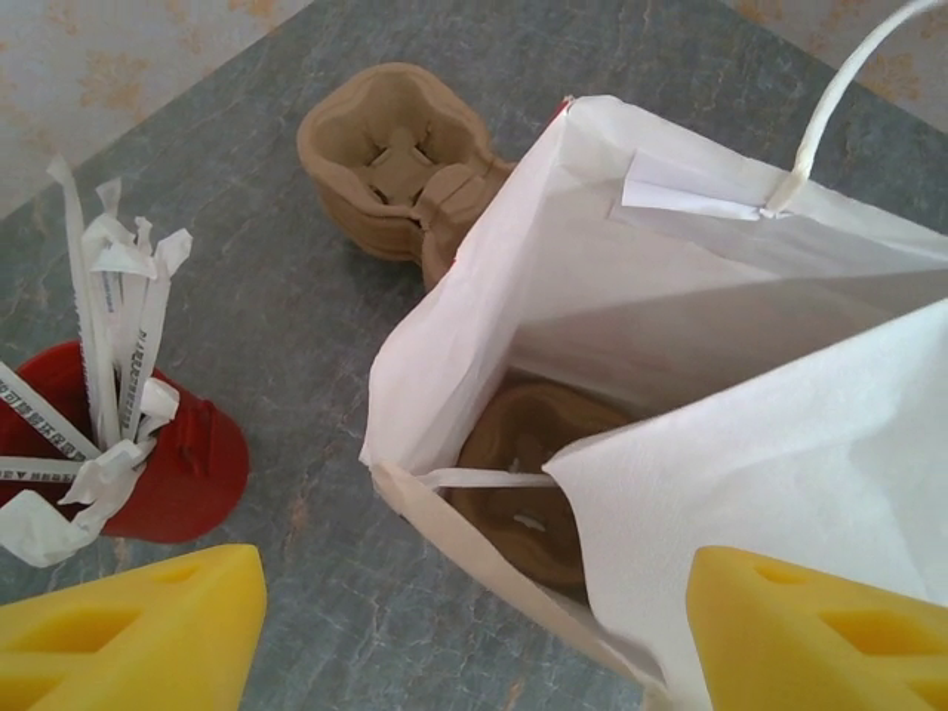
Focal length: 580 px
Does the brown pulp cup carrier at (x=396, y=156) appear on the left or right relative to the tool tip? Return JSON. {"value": "left"}
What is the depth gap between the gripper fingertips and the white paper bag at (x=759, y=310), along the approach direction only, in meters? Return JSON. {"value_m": 0.12}
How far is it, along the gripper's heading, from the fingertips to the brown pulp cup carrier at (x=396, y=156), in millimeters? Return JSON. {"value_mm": 351}
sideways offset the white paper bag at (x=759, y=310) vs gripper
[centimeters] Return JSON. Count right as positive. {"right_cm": 10}
